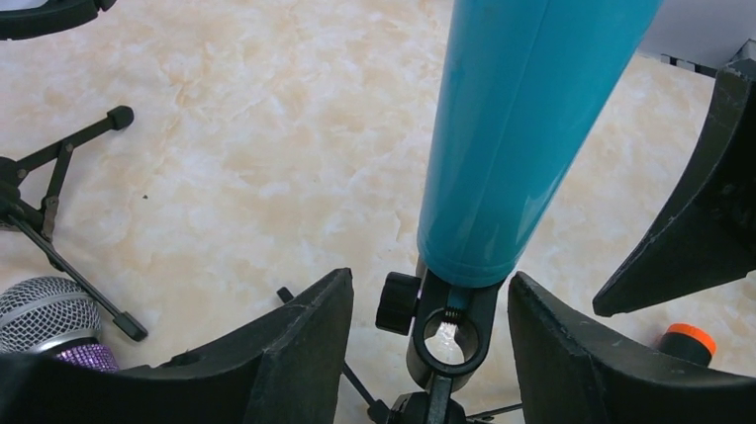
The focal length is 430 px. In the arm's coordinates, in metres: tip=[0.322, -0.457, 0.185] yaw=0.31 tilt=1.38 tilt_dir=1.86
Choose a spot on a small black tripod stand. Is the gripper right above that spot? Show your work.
Small black tripod stand: pixel (25, 219)
Spot straight below the gripper: (426, 282)
Error right in the picture: about -0.253 m
Error up in the picture: about 0.083 m
Picture right, in the arm's axes = (cos(yaw), sin(yaw)) = (cos(0.31), sin(0.31)) = (0.952, 0.305)
Picture up, in the arm's axes = (-sin(yaw), cos(yaw)) = (-0.305, 0.952)
Move = error right * picture right + error up * picture up = -0.253 * (0.952, 0.305) + 0.083 * (-0.305, 0.952) = (-0.266, 0.002) m
Target = tip + move = (0.322, -0.457) + (-0.266, 0.002) = (0.056, -0.455) m
Distance to move = sqrt((-0.266)^2 + 0.002^2) = 0.266 m
Lined up (within 0.02 m)? 0.266 >= 0.02, so no
